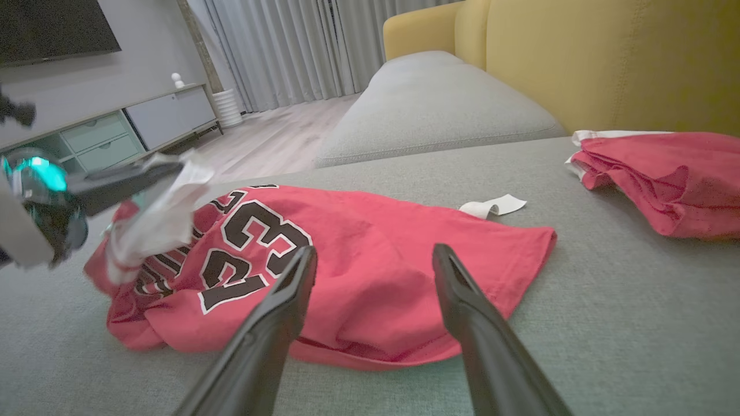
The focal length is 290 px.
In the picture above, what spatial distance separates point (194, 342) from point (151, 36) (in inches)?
137.47

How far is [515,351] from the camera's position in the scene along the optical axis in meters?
0.064

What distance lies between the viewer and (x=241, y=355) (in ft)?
0.213

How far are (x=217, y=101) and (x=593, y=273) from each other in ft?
11.439

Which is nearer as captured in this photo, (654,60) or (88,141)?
(654,60)

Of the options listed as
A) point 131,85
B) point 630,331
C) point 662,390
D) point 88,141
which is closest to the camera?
point 662,390

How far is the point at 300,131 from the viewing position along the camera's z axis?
235.5cm

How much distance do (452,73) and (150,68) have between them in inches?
110.72

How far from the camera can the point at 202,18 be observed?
3.141 m

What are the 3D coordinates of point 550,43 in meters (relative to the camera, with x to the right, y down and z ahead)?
(0.416, -0.435, 0.640)

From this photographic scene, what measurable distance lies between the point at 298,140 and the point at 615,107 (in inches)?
77.85

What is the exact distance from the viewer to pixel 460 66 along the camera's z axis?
1231 millimetres

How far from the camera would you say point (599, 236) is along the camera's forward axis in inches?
8.33

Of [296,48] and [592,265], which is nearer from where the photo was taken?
[592,265]

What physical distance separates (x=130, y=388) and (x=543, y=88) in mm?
901

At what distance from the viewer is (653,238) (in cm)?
20.0

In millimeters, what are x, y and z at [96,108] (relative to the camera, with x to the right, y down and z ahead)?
(-2030, -909, 2016)

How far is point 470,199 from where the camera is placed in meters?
0.280

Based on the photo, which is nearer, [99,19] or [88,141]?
[88,141]

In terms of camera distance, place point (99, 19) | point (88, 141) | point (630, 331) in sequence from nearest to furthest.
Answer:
1. point (630, 331)
2. point (88, 141)
3. point (99, 19)

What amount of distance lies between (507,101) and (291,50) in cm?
346.1

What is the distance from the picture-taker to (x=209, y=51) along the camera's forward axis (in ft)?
10.470

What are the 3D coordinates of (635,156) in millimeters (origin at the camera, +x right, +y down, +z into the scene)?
(211, -59, 220)
